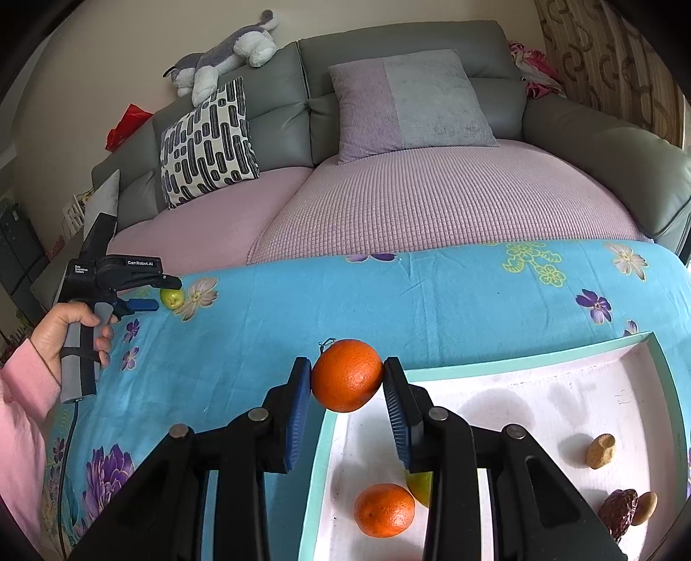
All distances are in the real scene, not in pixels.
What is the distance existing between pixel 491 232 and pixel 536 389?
0.224 metres

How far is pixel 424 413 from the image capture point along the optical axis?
0.083 metres

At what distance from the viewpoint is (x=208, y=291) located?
34.0 centimetres

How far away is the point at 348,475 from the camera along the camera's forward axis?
0.150m

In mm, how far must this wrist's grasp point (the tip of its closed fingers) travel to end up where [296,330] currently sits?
135

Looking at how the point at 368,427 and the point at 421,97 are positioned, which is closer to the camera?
the point at 368,427

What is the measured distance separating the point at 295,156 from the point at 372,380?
85.8 cm

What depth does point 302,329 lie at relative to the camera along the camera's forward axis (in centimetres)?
25.4

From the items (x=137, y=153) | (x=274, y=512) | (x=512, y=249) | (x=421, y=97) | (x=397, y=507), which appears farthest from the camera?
(x=137, y=153)

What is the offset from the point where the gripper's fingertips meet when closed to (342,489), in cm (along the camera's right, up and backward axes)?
(-0.2, -9.2, -1.4)

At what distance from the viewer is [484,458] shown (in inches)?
2.58

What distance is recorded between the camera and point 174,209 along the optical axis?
2.373 feet

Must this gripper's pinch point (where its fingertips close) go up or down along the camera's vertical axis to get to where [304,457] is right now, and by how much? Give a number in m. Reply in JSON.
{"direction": "down", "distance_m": 0.081}

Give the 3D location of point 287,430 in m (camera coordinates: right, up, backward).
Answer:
(-0.018, -0.043, -0.076)

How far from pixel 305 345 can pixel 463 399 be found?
0.472ft

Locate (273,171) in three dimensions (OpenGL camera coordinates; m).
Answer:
(-0.229, 0.409, -0.772)

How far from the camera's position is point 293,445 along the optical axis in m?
0.075

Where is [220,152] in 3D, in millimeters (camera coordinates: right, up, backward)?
(-378, 442, -660)

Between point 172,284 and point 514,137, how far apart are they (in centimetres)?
94.9

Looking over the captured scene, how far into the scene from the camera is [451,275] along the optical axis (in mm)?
256

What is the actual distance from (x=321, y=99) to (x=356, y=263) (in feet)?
2.445

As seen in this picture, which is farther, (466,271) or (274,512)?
(466,271)

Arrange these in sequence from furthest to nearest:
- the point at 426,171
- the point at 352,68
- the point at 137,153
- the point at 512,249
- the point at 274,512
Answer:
the point at 137,153 → the point at 352,68 → the point at 426,171 → the point at 512,249 → the point at 274,512

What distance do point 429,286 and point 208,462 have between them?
236 mm

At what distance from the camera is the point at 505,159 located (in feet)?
1.396

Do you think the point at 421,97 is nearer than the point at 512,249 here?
No

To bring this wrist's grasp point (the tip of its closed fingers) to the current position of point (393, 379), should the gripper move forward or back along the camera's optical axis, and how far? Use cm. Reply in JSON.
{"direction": "back", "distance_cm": 2.6}
